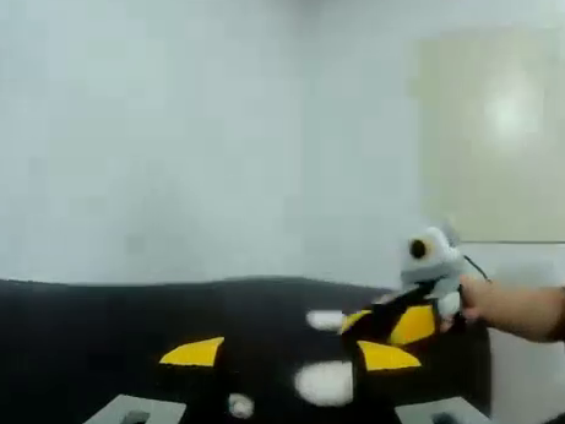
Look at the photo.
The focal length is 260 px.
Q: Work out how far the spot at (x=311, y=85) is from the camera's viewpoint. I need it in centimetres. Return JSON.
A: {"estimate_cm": 100.8}
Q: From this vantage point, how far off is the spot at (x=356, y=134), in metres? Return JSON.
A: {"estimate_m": 0.855}
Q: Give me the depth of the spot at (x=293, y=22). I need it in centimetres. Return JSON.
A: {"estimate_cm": 102.5}
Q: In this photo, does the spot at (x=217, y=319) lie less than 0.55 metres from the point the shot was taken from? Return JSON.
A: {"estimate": true}
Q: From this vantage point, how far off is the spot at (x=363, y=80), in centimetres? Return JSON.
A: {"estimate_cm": 85.6}
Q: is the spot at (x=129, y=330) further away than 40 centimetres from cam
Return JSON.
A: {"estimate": false}
